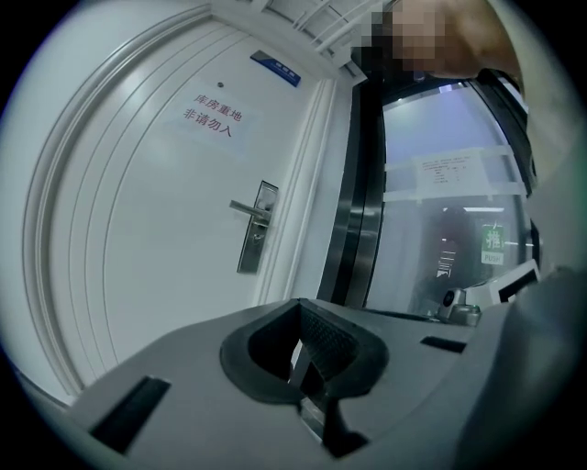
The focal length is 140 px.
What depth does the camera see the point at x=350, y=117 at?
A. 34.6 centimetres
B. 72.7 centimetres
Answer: B. 72.7 centimetres
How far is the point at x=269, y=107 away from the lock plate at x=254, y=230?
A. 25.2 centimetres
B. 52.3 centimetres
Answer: B. 52.3 centimetres
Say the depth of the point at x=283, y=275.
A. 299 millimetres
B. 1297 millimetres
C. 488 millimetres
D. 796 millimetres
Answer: C. 488 millimetres
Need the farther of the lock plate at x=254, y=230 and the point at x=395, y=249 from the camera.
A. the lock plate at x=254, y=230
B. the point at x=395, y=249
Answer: B. the point at x=395, y=249
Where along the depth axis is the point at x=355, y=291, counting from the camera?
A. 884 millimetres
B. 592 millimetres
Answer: B. 592 millimetres
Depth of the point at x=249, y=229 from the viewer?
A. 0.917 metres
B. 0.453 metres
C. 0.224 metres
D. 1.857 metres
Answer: B. 0.453 metres
